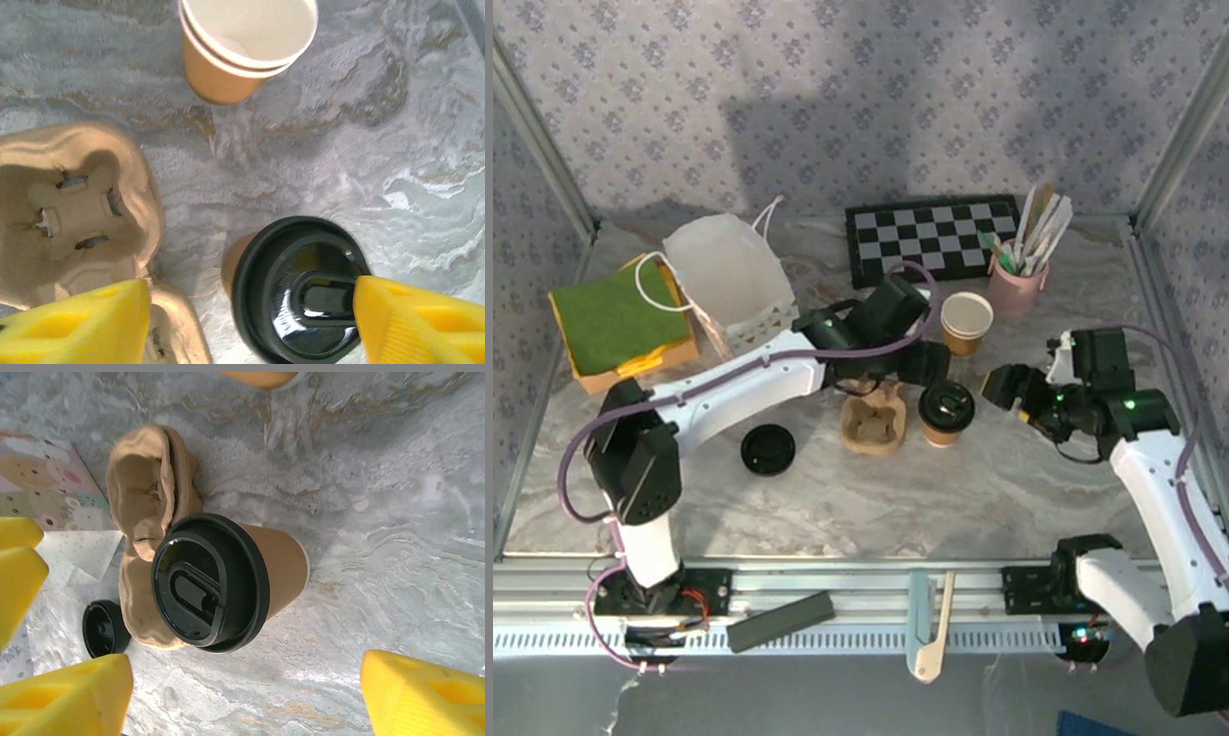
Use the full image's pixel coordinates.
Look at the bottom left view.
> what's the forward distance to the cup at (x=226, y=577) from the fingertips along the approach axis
roughly 65 millimetres
